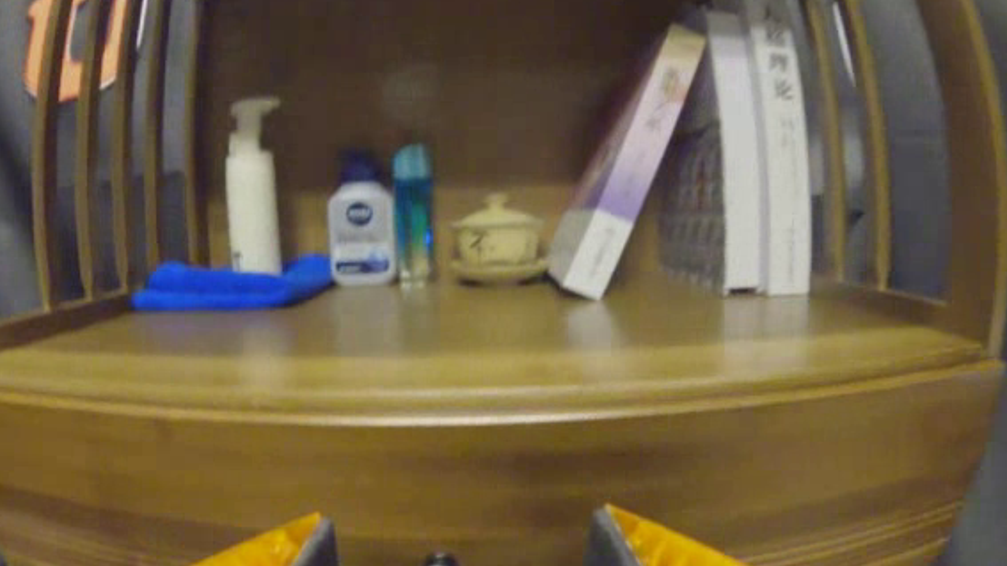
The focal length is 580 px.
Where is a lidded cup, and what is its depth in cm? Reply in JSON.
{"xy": [496, 235], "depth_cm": 47.6}
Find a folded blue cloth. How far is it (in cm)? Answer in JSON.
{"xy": [229, 286], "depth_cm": 42.8}
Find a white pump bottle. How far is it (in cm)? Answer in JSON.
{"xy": [254, 188], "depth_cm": 48.7}
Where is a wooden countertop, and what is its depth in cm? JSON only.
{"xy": [466, 346], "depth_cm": 28.6}
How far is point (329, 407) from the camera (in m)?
0.21
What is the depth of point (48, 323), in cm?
32.3
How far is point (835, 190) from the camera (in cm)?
33.6
